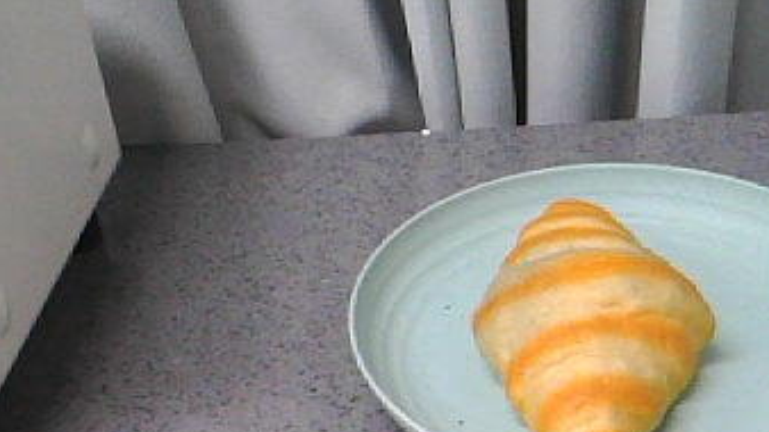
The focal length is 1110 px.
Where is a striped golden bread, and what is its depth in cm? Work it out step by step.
Position in the image: (597, 333)
Edge pixels: (499, 270), (666, 412)
Size in the image = √((666 - 499)² + (412 - 270)²) = 219 px
Physical size ≈ 7.9 cm
Depth = focal length · physical size / size in the image = 1110 · 7.9 / 219 = 40.0 cm
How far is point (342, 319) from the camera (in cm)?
47.1
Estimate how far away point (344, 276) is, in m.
0.495
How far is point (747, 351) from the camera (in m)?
0.417
